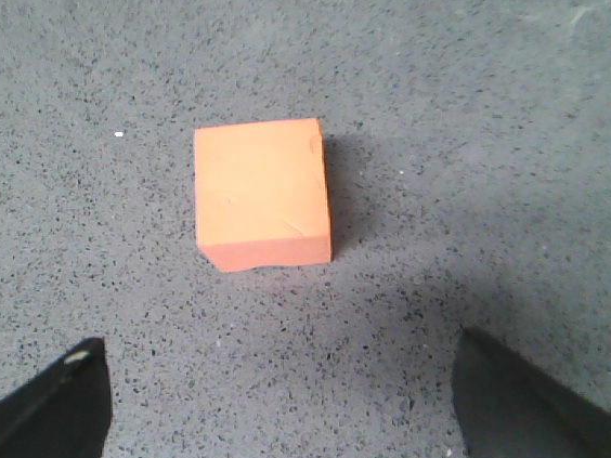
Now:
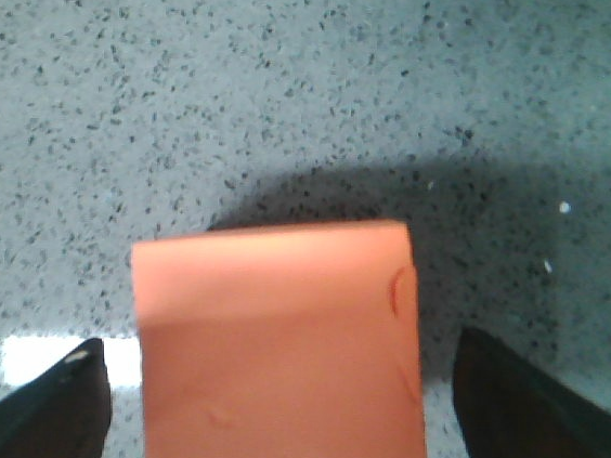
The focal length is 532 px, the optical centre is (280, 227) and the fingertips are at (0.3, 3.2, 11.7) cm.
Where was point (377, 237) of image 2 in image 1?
[304, 123]
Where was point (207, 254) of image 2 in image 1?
[228, 132]
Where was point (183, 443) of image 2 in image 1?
[215, 213]
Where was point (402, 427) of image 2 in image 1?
[315, 199]
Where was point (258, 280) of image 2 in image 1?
[250, 142]
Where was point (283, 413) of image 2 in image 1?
[261, 196]
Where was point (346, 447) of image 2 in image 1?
[290, 210]
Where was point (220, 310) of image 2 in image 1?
[233, 154]
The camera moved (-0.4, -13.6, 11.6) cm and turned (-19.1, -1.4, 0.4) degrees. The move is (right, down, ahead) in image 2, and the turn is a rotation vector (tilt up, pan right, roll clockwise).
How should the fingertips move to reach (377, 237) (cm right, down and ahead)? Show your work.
Same point in image 1: (304, 123)
Lens distortion: small
With the camera's turn undone = (304, 123) rotated by (19.1, 1.4, -0.4) degrees = (320, -83)
Disparity in y = -83 - 237 = -320 px
Pixels from centre = -83 - 227 = -310 px
Depth = (focal length * move down - pixels from centre * move ahead) / disparity = (532 * (-13.6) - (-310) * 11.6) / (-320) = (-7235.2 - (-3596)) / (-320) = -3639.2 / (-320) = 11.4 cm
Right of the camera = (x - centre x) * depth / focal length = (377 - 280) * 11.4 / 532 = 2.1 cm
Down from the camera = (y - centre y) * depth / focal length = (237 - 227) * 11.4 / 532 = 0.2 cm
From the fingertips = (right, down, depth) - fingertips = (2.1, 0.2, 11.4) - (0.3, 3.2, 11.7) = (1.8, -3.0, -0.3) cm
Between the fingers? no
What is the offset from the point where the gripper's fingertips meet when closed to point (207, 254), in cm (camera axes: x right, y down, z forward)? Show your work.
Same point in image 1: (228, 132)
Lens distortion: small
With the camera's turn undone = (228, 132) rotated by (19.1, 1.4, -0.4) degrees = (234, -70)
Disparity in y = -70 - 254 = -324 px
Pixels from centre = -70 - 227 = -297 px
Depth = (focal length * move down - pixels from centre * move ahead) / disparity = (532 * (-13.6) - (-297) * 11.6) / (-324) = (-7235.2 - (-3445.2)) / (-324) = -3790 / (-324) = 11.7 cm
Right of the camera = (x - centre x) * depth / focal length = (207 - 280) * 11.7 / 532 = -1.6 cm
Down from the camera = (y - centre y) * depth / focal length = (254 - 227) * 11.7 / 532 = 0.6 cm
From the fingertips = (right, down, depth) - fingertips = (-1.6, 0.6, 11.7) - (0.3, 3.2, 11.7) = (-1.9, -2.6, 0.0) cm
Between the fingers? no
